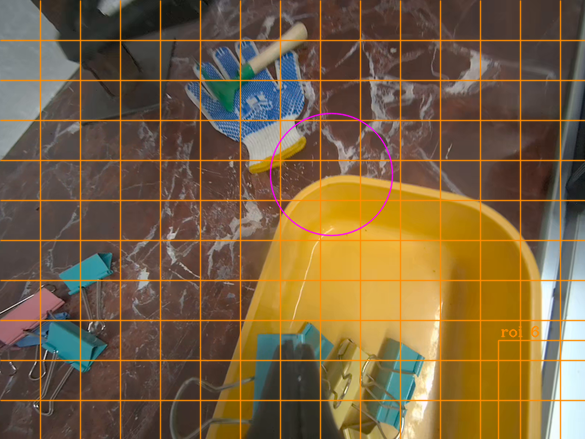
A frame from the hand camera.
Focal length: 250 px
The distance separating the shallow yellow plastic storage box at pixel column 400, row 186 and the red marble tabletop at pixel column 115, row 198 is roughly 0.342 meters.
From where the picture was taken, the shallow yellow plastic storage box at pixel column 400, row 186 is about 0.178 meters away.
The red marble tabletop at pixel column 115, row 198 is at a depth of 0.323 meters.
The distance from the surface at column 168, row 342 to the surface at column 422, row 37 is 0.440 meters.
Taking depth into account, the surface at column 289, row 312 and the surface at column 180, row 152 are 0.242 meters apart.
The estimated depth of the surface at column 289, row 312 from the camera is 0.220 meters.
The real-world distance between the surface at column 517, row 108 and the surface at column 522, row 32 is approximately 0.104 meters.
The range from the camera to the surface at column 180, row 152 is 0.327 meters.
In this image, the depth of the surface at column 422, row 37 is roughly 0.308 meters.
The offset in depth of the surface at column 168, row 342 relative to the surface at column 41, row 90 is -0.204 meters.
